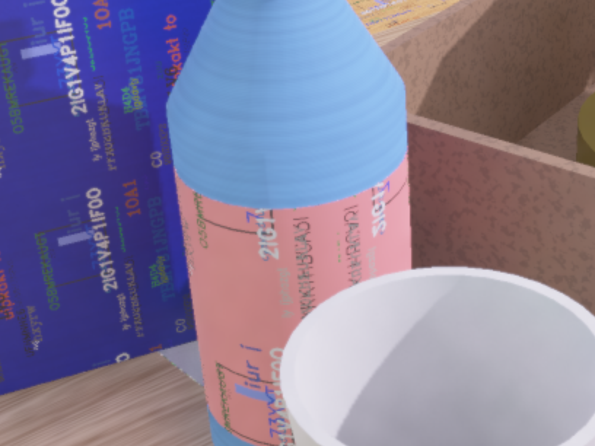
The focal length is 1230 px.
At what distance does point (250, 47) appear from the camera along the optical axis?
284 mm

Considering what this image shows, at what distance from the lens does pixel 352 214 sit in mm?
297

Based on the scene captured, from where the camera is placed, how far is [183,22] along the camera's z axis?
34.6 cm

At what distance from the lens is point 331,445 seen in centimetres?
23.4

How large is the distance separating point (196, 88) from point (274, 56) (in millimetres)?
23

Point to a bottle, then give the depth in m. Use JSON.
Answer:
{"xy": [280, 168], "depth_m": 0.286}

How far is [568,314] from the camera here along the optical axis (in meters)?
0.265

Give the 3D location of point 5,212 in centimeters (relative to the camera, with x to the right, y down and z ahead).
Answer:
(-8.4, -0.3, 35.5)

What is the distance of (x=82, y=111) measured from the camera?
348 millimetres

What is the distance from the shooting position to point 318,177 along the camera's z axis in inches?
11.34

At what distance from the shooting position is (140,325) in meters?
0.391

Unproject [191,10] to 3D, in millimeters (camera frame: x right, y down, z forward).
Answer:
(-30, -60, 345)
